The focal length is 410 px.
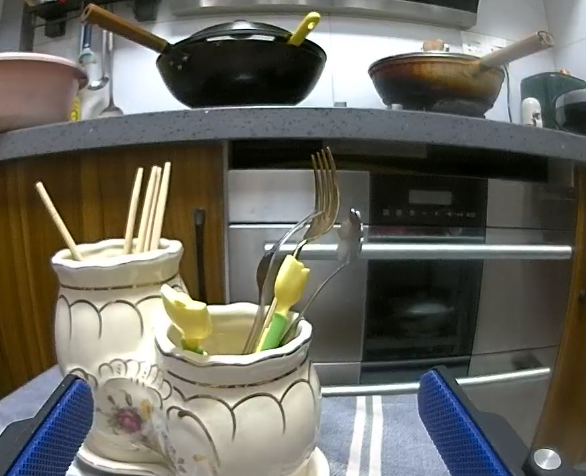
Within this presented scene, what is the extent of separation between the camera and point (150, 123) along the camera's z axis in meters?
0.516

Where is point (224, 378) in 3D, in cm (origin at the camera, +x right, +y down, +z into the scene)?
(-2.9, 6.1, 16.9)

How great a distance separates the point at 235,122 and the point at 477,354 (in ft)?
1.720

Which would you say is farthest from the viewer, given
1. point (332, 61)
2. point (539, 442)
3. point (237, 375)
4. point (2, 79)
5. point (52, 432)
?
point (332, 61)

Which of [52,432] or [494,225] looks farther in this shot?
[494,225]

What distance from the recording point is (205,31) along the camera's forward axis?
718 millimetres

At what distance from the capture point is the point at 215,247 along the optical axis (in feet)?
1.859

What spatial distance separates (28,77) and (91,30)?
632 mm

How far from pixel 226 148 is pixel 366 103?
2.245ft

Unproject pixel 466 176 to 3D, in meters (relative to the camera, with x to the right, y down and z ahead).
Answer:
(0.264, -0.095, 0.577)

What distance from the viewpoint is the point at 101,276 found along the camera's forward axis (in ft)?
0.651

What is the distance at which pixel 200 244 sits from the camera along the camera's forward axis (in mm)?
555

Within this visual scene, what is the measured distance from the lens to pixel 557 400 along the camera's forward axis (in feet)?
2.097

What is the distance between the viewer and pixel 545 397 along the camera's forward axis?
2.089ft

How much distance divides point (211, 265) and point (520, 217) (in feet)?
1.601

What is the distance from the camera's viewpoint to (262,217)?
56.9 centimetres

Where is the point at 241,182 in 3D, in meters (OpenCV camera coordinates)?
(-0.071, -0.077, 0.561)

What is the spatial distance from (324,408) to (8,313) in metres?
0.567

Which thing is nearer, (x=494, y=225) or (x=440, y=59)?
(x=494, y=225)

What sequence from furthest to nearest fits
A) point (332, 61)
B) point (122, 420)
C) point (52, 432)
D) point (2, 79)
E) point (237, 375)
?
point (332, 61) → point (2, 79) → point (122, 420) → point (237, 375) → point (52, 432)

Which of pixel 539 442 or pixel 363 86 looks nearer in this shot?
pixel 539 442

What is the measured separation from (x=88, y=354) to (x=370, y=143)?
495 mm

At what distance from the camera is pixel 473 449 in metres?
0.073
